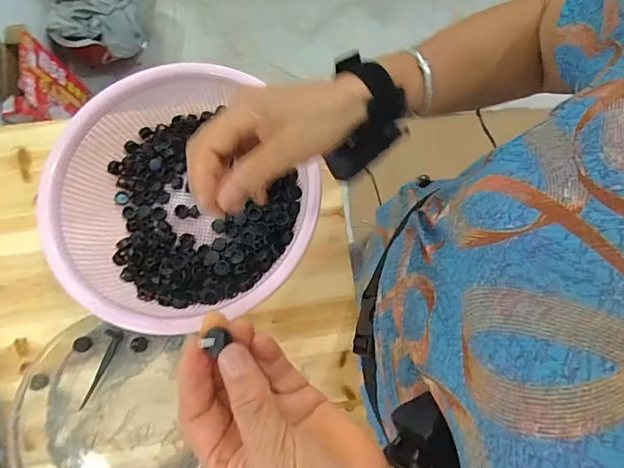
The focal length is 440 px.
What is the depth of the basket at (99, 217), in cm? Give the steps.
Edge pixels: (36, 198), (322, 198)
Actual span ≈ 32.5 cm
Span in pixels = 322 - 36 = 286 px
Depth = focal length · actual span / span in pixels = 440 · 32.5 / 286 = 50.0 cm
